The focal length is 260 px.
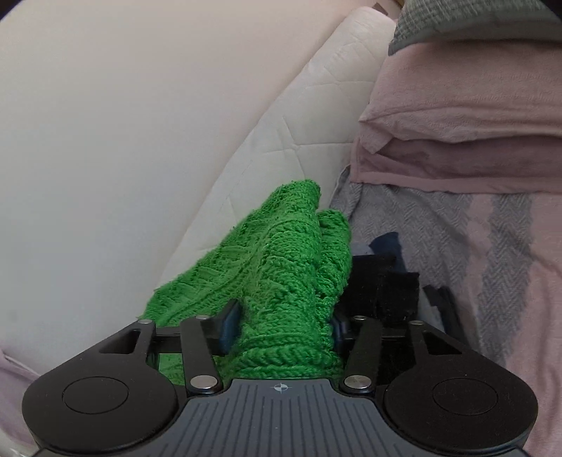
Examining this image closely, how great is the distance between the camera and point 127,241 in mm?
572

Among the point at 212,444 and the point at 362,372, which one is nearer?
the point at 212,444

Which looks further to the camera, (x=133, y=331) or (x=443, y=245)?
(x=443, y=245)

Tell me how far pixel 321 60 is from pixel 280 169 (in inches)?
14.09

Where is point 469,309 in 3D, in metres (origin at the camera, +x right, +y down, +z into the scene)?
(0.216, 0.072, 0.233)

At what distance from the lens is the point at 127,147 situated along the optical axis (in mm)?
541

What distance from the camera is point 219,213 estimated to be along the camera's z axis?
19.64 inches

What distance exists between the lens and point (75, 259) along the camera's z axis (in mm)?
517

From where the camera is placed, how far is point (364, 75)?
1.736 feet

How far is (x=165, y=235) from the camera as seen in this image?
610 mm

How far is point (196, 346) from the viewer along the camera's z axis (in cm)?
7.6

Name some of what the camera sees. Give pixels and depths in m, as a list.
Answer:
- grey-and-pink bedspread (492, 264): 0.225 m

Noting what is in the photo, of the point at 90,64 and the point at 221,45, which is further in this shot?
the point at 221,45

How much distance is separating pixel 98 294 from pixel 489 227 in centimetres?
78.5

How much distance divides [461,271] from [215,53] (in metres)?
0.765

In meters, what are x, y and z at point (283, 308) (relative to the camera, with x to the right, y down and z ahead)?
(0.002, 0.025, 0.102)

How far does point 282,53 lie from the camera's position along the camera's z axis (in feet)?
2.145

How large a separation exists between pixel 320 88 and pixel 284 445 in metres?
0.643
